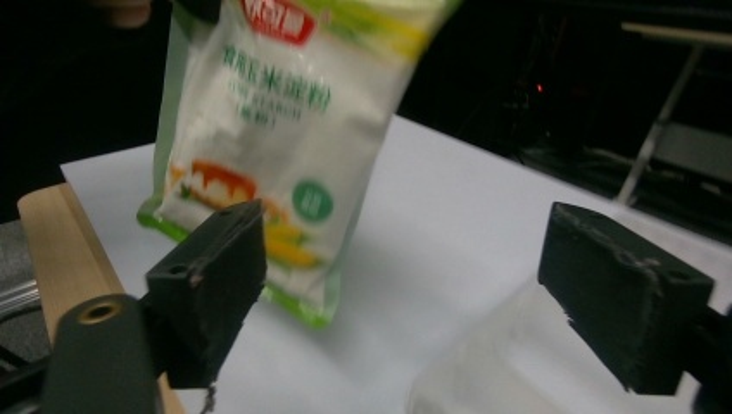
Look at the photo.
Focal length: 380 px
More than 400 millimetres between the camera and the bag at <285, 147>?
no
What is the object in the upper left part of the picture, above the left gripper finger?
A packet of corn starch
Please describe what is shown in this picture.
A white and green packet with Chinese lettering stands tilted above a white surface, between two dark gripper fingers and beside a blurry translucent object at the bottom.
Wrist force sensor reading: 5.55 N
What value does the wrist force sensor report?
5.55 N
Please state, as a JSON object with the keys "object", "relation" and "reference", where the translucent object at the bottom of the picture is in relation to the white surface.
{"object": "translucent object", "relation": "on", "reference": "white surface"}
